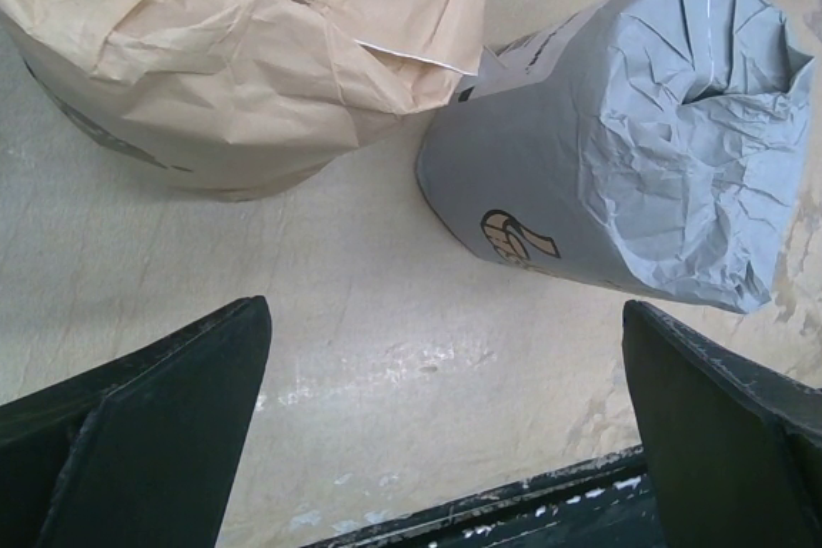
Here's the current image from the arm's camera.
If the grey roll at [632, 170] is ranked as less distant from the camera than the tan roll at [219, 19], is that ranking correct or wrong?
Wrong

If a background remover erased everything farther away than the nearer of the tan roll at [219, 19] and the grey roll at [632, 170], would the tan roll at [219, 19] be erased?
No

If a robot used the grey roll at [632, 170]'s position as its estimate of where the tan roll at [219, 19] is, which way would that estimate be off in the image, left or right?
Right

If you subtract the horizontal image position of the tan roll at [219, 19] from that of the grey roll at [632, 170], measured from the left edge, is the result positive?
Yes

